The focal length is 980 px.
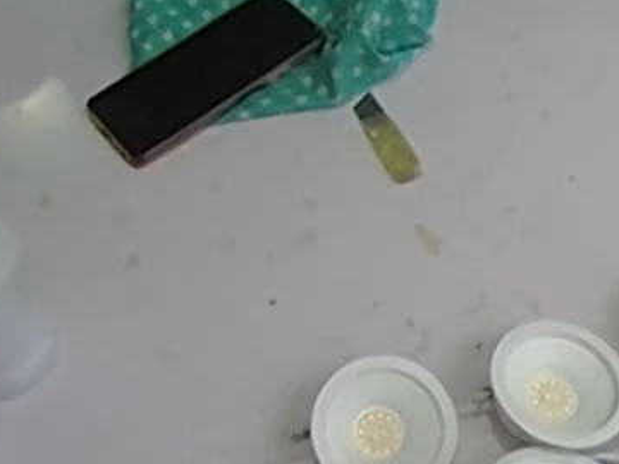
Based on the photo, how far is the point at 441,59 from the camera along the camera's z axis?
68.2 cm

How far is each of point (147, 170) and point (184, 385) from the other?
170mm

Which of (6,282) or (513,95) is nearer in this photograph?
(6,282)

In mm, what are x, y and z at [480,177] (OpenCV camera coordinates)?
(108, -34, 609)

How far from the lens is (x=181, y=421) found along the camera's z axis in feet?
1.768

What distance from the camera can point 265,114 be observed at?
67.7 centimetres

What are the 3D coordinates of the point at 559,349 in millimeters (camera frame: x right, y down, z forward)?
(130, 61, 498)

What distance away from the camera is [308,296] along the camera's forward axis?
1.907 feet

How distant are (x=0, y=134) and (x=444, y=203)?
0.316m

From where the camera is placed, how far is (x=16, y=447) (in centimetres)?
54.2

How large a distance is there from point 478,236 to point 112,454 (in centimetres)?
24.1

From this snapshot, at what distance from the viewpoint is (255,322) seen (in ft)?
1.878

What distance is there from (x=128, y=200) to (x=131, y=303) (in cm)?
9.4

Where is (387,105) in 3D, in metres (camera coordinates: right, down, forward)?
(0.054, -0.086, 0.669)

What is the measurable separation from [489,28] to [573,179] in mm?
148

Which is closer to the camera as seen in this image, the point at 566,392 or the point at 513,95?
the point at 566,392

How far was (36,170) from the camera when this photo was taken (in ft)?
2.212

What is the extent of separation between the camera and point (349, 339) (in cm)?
55.8

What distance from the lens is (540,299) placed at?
55.4 centimetres

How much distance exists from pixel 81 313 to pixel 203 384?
0.079 metres

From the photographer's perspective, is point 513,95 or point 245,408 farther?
point 513,95
